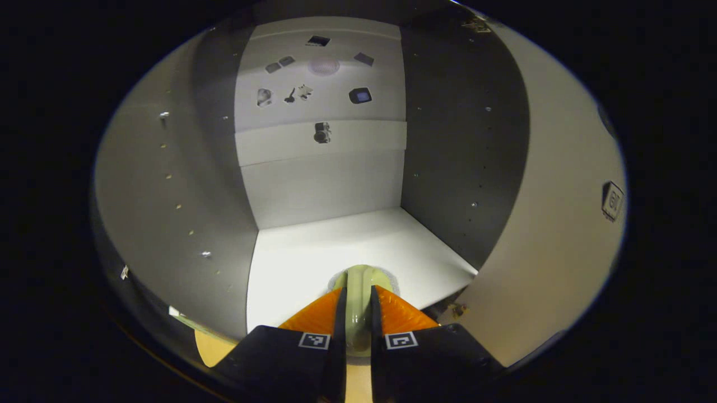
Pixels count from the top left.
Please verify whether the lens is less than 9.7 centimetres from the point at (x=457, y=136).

No.

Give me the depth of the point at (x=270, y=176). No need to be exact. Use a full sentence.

The photo places the point at (x=270, y=176) at a depth of 32 centimetres.

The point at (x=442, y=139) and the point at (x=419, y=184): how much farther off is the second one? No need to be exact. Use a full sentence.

The camera's distance to the point at (x=419, y=184) is greater than its distance to the point at (x=442, y=139) by 9 centimetres.

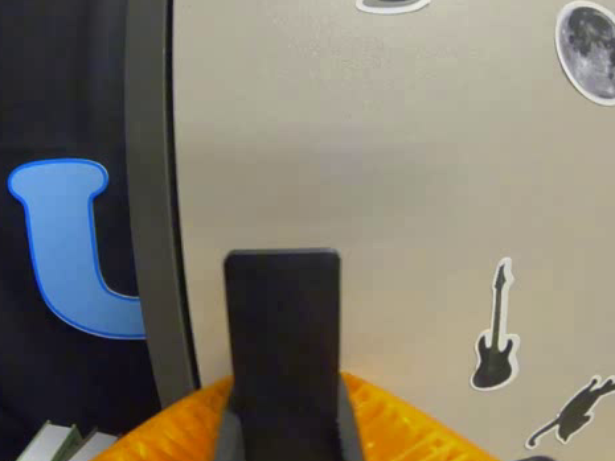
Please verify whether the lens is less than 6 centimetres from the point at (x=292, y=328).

No.

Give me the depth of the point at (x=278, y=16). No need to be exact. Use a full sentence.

The photo places the point at (x=278, y=16) at a depth of 13 centimetres.

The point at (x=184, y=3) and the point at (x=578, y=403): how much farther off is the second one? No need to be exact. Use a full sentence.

The camera's distance to the point at (x=578, y=403) is greater than its distance to the point at (x=184, y=3) by 4 centimetres.

